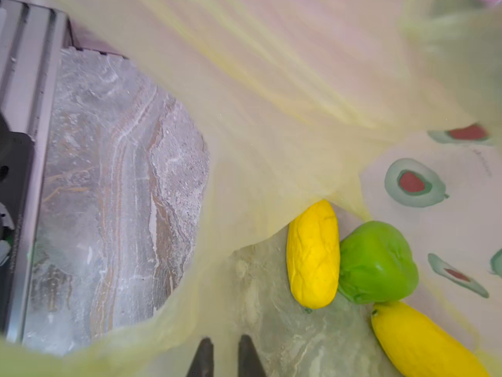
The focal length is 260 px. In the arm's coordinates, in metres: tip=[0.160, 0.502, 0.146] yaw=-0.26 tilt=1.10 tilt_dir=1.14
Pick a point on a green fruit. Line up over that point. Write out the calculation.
Green fruit: pixel (380, 277)
Where the gripper would land: (165, 373)
Gap right in the picture ~ 0.174 m
Gap up in the picture ~ 0.068 m
Picture right, in the arm's axes = (cos(yaw), sin(yaw)) = (cos(-0.26), sin(-0.26)) = (0.966, -0.257)
Picture up, in the arm's axes = (-sin(yaw), cos(yaw)) = (0.257, 0.966)
Move = gap right * picture right + gap up * picture up = 0.174 * (0.966, -0.257) + 0.068 * (0.257, 0.966) = (0.186, 0.021) m
Target = tip + move = (0.160, 0.502) + (0.186, 0.021) = (0.346, 0.523) m
Length of the move = sqrt(0.186**2 + 0.021**2) = 0.187 m
Lined up to begin with (within 0.02 m)? 0.187 >= 0.02, so no
